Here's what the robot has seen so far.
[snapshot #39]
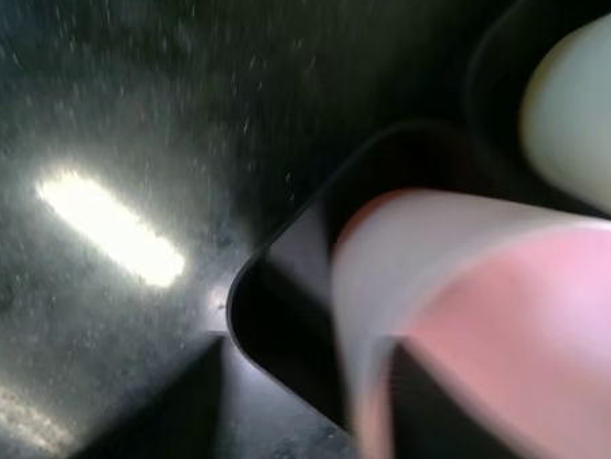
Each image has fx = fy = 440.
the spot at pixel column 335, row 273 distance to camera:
15.8cm
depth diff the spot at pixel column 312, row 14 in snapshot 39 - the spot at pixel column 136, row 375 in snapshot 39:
-2.3cm
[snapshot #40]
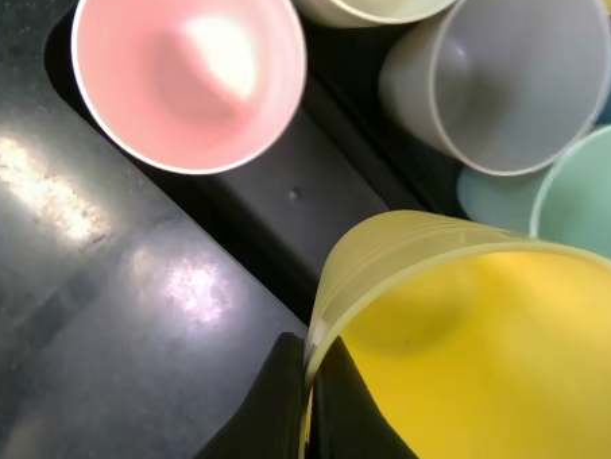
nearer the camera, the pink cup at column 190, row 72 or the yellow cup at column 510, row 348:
The yellow cup
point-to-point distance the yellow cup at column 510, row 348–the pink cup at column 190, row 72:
18.4cm
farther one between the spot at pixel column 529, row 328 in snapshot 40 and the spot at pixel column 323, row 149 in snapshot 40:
The spot at pixel column 323, row 149 in snapshot 40
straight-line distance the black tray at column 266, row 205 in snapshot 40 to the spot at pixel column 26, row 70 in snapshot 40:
13.7cm
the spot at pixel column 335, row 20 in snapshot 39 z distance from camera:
14.5cm
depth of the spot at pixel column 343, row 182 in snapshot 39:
15.9cm
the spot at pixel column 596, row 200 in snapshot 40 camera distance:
22.5cm
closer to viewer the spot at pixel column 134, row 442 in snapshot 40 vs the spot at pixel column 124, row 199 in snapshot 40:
The spot at pixel column 124, row 199 in snapshot 40
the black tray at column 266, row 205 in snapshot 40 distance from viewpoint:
24.6cm
